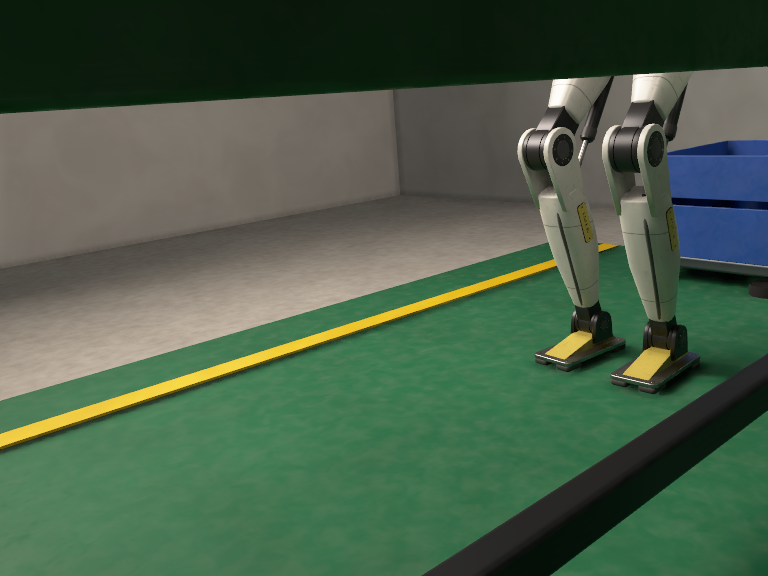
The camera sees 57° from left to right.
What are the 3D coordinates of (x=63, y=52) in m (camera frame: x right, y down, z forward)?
(-0.186, -0.137, 0.413)

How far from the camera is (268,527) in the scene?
110.5cm

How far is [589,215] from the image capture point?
5.190 ft

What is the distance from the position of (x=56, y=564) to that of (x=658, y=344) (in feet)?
4.066

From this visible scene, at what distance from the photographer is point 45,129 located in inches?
139.55

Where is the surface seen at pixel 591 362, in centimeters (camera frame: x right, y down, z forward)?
(48.7, 17.5, 166.9)

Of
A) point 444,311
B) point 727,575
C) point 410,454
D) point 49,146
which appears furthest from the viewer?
point 49,146

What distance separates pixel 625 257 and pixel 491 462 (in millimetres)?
1648

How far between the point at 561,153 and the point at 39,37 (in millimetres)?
1239

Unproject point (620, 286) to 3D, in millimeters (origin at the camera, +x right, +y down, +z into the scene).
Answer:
(761, -5, 2287)

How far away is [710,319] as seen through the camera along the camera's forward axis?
6.241 ft

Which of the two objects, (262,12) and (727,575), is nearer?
(262,12)

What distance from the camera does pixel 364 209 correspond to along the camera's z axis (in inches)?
178.78

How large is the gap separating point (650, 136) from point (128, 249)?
10.029 ft

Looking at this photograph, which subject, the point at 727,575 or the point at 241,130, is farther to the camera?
the point at 241,130

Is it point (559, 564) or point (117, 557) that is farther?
point (117, 557)

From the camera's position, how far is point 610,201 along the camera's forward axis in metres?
3.836

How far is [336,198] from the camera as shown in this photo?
4763mm

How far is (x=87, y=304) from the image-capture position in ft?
8.676

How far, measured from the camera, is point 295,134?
4.487 metres

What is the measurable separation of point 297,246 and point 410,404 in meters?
2.054

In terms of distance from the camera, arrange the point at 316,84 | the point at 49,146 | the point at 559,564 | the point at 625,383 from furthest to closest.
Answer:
the point at 49,146 → the point at 625,383 → the point at 559,564 → the point at 316,84

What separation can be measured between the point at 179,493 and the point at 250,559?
0.847ft
